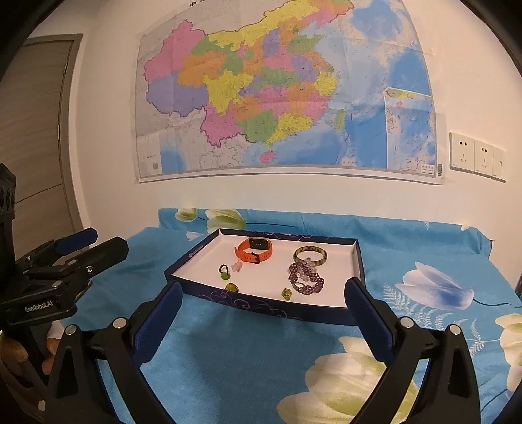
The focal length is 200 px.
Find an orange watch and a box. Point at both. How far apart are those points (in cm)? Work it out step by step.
Orange watch: pixel (251, 243), depth ≈ 40.5 cm
Box: pixel (260, 283), depth ≈ 30.5 cm
Difference in the image plane ≈ 5.7 cm
Depth difference = 40.5 − 30.5 = 10.0 cm
Total distance = √(difference in the image plane² + depth difference²) = √(5.7² + 10.0²) = 11.5 cm
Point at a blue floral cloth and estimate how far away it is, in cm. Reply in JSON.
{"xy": [223, 364], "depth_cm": 17.3}
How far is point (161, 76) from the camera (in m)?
0.449
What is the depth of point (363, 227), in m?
0.406
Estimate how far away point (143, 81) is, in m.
0.474
